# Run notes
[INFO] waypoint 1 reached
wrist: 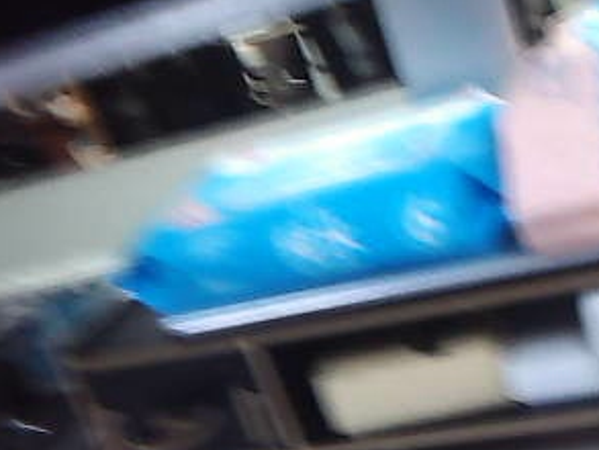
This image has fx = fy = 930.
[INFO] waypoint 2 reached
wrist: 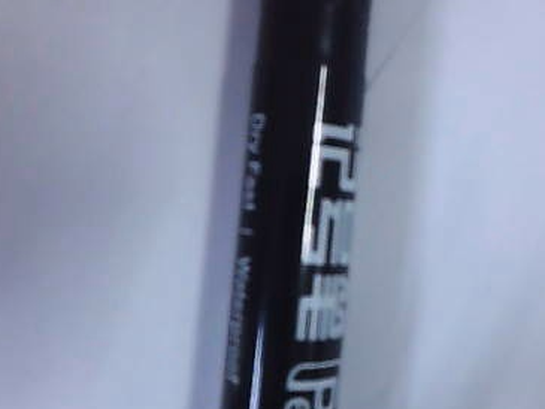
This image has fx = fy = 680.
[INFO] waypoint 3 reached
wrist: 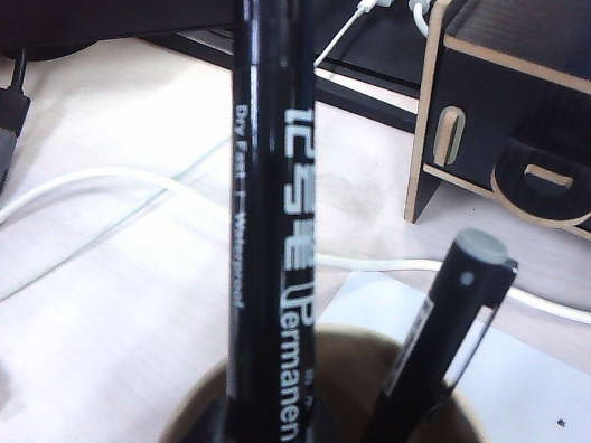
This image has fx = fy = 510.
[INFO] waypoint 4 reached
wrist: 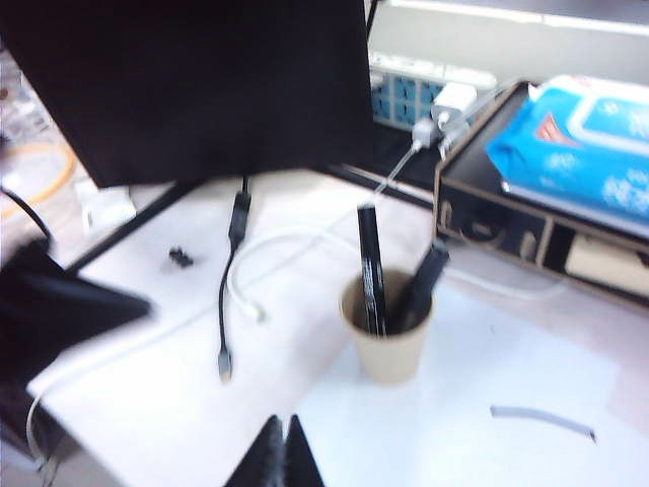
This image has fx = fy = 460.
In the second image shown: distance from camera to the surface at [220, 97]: 0.108 m.
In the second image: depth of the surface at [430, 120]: 0.103 m.
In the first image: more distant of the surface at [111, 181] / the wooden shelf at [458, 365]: The surface at [111, 181].
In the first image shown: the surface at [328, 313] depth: 0.431 m.
